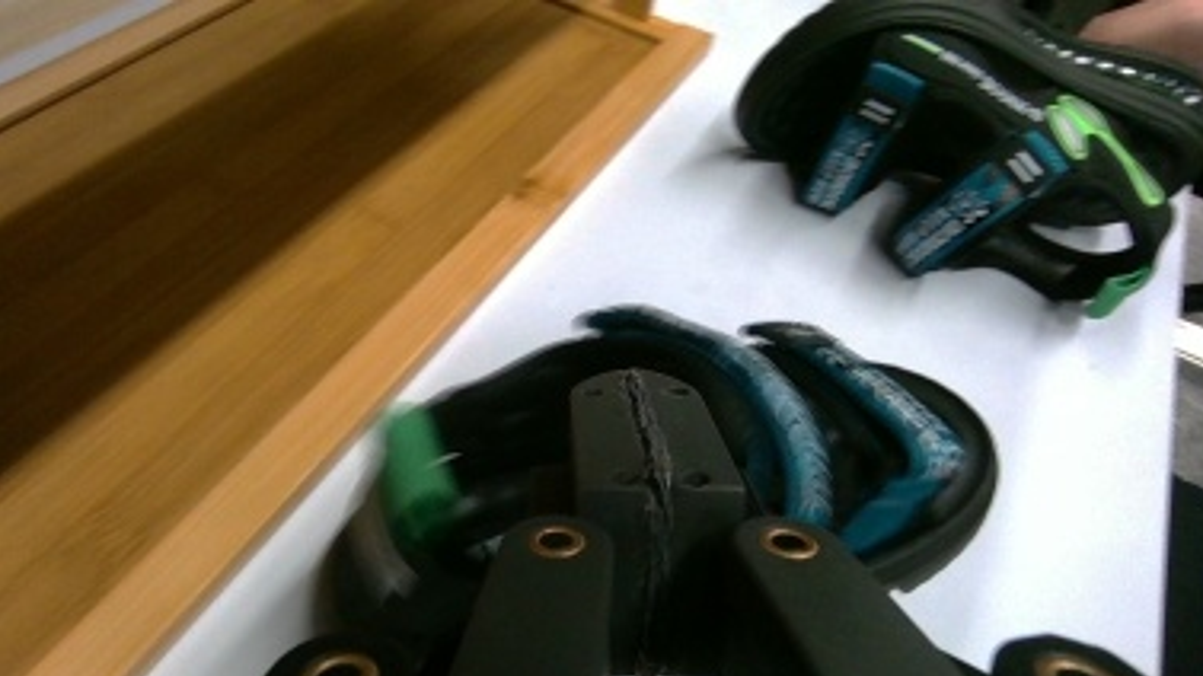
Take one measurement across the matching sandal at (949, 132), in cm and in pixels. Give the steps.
Actual size ≈ 16.4 cm
Opposite edges: (765, 57), (1172, 223)
Size in the image = √((1172 − 765)² + (223 − 57)²) = 440 px
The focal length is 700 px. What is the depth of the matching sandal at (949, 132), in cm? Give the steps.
Distance from the camera = focal length × actual size / size in the image = 700 × 16.4 / 440 = 26.1 cm
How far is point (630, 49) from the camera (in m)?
0.360
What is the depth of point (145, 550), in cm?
19.6
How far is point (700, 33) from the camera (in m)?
0.368
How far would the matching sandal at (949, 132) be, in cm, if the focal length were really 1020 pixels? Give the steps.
Distance from the camera = focal length × actual size / size in the image = 1020 × 16.4 / 440 = 38.0 cm
